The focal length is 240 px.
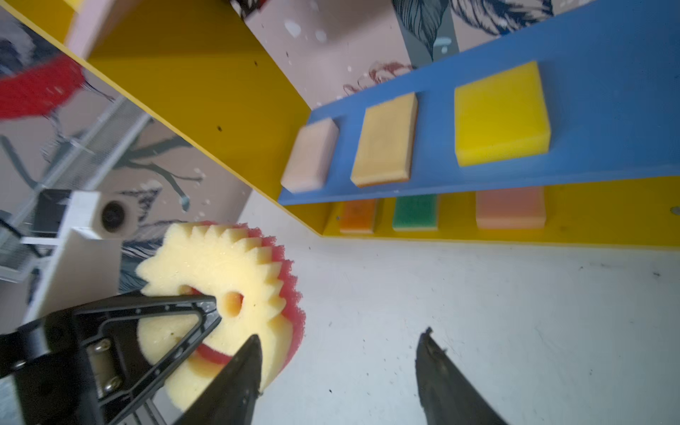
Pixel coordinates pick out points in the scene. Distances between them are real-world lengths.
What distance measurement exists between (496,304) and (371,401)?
0.203 m

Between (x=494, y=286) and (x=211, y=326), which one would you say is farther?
(x=494, y=286)

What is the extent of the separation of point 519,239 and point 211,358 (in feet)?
1.148

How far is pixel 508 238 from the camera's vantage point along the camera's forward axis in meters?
0.312

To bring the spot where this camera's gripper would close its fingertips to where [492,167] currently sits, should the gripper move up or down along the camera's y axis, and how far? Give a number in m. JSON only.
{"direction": "up", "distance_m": 0.088}

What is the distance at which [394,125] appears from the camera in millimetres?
298

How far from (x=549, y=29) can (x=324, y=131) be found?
0.283 m

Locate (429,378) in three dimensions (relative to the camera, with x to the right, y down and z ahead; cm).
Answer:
(3.0, 5.3, 8.0)

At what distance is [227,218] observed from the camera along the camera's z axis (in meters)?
0.773

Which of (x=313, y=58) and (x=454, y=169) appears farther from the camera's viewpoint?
(x=313, y=58)

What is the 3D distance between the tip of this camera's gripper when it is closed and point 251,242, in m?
0.074

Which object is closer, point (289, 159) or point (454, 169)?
point (454, 169)

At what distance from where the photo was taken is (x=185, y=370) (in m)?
0.146

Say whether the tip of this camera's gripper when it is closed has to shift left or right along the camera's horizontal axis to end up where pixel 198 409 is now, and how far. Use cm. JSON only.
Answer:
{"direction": "left", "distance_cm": 3.5}

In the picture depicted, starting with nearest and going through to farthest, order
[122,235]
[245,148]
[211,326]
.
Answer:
[211,326] → [122,235] → [245,148]

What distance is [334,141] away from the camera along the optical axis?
378 mm

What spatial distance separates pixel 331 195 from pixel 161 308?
0.225m

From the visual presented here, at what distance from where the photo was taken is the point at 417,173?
0.273m

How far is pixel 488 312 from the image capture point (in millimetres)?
297

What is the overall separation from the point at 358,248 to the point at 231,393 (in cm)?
38.4

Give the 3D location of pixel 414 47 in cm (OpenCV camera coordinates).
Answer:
(14.1, -28.4, 44.7)

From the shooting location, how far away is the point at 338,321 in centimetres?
40.0

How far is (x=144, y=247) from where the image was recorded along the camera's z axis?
0.608 m

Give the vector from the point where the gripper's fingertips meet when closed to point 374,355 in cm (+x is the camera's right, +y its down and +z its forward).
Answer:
(5.2, 14.8, 25.2)

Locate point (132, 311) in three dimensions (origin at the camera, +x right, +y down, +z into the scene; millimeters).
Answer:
(-125, 58, 144)

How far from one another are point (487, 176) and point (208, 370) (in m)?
0.265

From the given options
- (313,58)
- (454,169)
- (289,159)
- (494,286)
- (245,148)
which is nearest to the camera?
(454,169)
